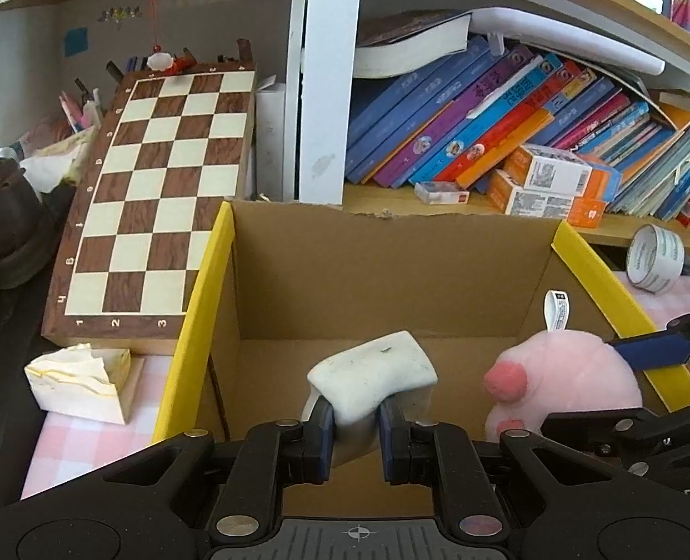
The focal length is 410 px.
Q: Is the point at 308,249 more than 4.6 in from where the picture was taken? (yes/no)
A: yes
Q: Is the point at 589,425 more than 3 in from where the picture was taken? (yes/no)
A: yes
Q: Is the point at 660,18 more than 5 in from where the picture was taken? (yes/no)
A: yes
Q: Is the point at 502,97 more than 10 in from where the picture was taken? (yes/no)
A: yes
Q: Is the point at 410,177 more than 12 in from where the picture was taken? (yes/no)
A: yes
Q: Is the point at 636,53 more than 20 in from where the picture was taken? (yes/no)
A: no
